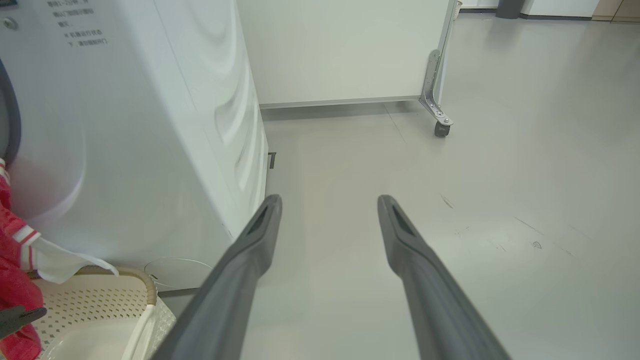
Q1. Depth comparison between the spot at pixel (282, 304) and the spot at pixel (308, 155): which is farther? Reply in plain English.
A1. The more distant is the spot at pixel (308, 155).

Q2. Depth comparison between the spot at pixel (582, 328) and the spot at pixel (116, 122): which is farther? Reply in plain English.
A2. The more distant is the spot at pixel (582, 328).

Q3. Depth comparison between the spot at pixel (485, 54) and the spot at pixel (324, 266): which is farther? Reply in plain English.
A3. The more distant is the spot at pixel (485, 54).

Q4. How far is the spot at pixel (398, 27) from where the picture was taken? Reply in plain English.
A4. 70.6 centimetres.

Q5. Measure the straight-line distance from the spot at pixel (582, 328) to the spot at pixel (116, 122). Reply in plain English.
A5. That's roughly 71.5 centimetres.

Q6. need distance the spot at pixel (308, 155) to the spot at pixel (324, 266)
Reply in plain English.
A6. Just about 38.2 centimetres.

